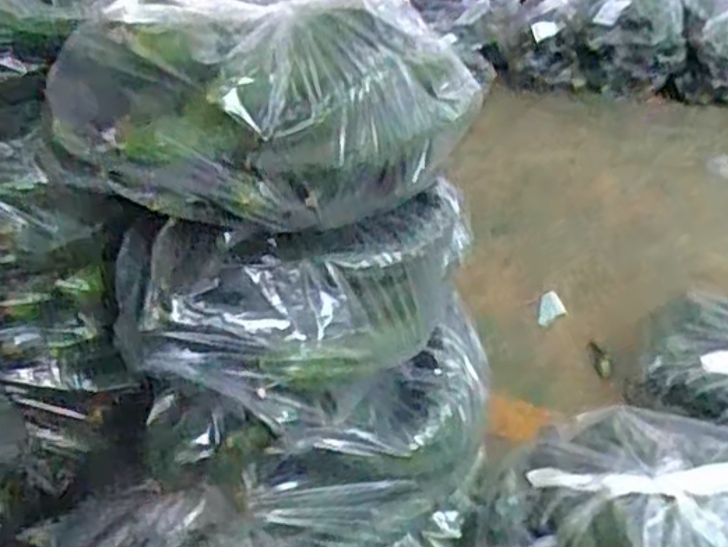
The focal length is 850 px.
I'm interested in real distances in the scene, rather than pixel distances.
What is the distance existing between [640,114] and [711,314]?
2.643 feet

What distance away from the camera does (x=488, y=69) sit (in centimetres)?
201.9

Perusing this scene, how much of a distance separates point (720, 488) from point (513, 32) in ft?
4.87

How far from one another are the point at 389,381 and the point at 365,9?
29.2 centimetres

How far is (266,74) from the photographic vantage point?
1.790ft

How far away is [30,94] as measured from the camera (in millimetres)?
607

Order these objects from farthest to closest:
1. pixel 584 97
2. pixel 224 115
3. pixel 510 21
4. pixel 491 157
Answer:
pixel 510 21 → pixel 584 97 → pixel 491 157 → pixel 224 115

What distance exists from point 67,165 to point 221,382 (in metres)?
0.19

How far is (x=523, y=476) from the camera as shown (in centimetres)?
81.3

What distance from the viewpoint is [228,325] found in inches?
22.96

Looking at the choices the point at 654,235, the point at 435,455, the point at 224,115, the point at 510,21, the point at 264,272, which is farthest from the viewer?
the point at 510,21

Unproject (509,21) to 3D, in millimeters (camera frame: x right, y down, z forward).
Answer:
(362, -630, 2136)

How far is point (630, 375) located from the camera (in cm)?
106.3

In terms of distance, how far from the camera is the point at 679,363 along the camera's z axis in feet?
3.37

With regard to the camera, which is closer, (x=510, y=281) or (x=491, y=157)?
(x=510, y=281)

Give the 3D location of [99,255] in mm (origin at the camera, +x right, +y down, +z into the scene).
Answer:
(-214, -14, 671)

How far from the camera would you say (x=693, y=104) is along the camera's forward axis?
5.980 feet

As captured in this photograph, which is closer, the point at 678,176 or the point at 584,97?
the point at 678,176

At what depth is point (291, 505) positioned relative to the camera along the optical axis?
0.65 meters

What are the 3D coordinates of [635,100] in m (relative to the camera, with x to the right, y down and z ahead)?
(0.556, -0.359, 1.798)

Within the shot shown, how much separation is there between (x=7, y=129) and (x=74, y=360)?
21.6 cm

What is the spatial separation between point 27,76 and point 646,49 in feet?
4.84

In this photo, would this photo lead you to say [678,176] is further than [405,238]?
Yes
